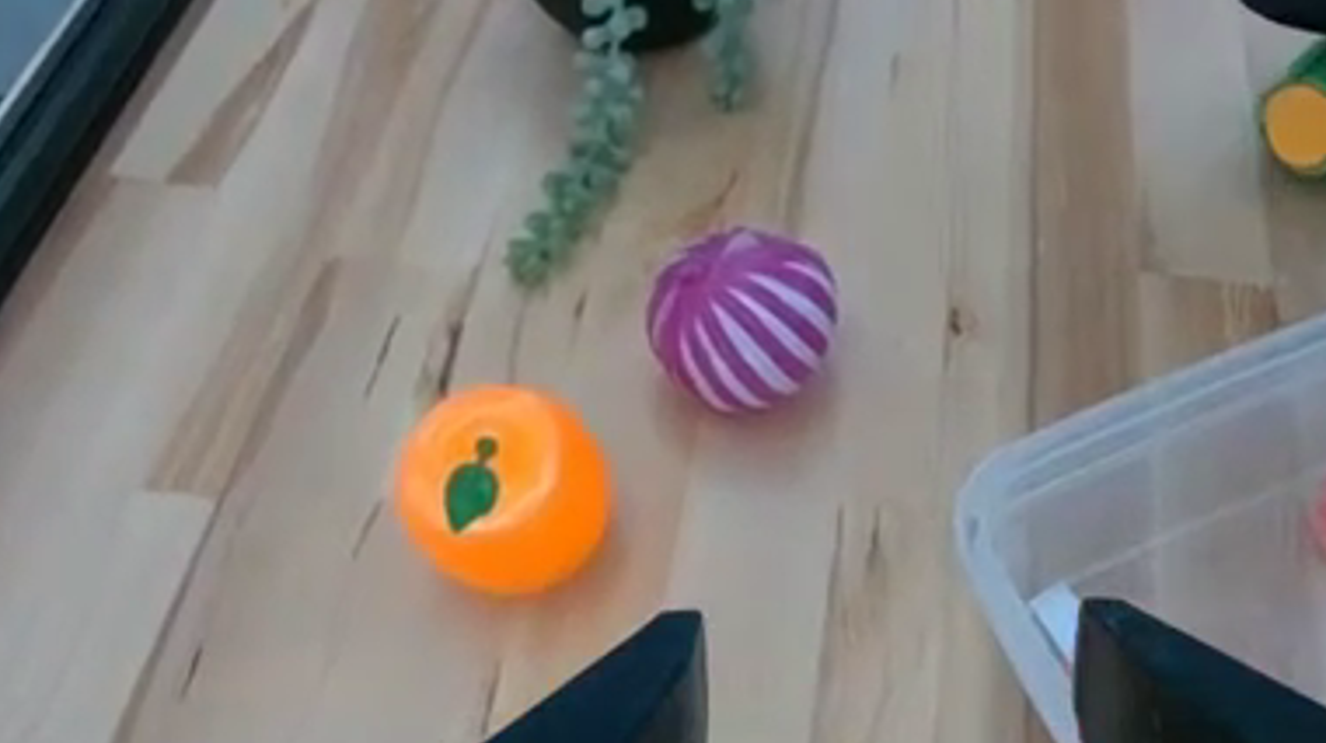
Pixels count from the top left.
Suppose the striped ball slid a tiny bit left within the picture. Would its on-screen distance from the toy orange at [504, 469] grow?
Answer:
no
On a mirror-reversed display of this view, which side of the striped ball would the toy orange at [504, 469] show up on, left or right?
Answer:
right
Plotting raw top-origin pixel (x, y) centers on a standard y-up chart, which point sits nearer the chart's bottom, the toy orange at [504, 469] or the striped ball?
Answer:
the striped ball
